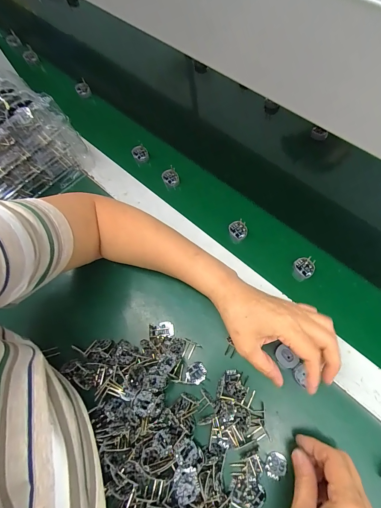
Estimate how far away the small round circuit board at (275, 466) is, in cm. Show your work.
Endpoints: (275, 451), (275, 480)
True span ≈ 3.2 cm
Span in the image = 480 - 451 = 29 px
Focal length ≈ 270 px
Distance = focal length · true span / span in the image = 270 · 3.2 / 29 = 29.8 cm
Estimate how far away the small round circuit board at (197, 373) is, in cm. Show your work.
Endpoints: (196, 362), (196, 385)
True span ≈ 2.9 cm
Span in the image = 385 - 362 = 23 px
Distance = focal length · true span / span in the image = 270 · 2.9 / 23 = 34.0 cm
